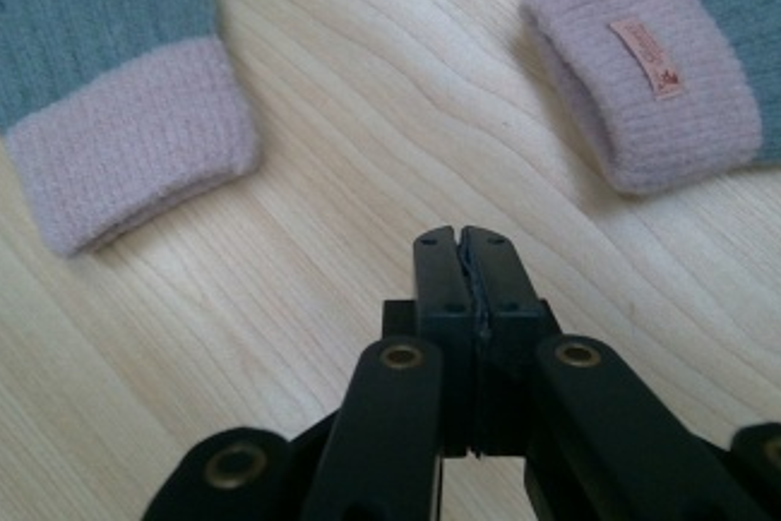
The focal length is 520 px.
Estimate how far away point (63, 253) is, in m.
0.17
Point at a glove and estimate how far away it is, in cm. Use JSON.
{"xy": [78, 42], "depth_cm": 19.2}
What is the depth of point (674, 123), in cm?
15.8
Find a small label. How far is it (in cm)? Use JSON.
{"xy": [650, 56], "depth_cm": 16.1}
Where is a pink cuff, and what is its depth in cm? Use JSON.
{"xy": [669, 140], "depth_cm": 15.9}
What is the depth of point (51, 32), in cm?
19.4
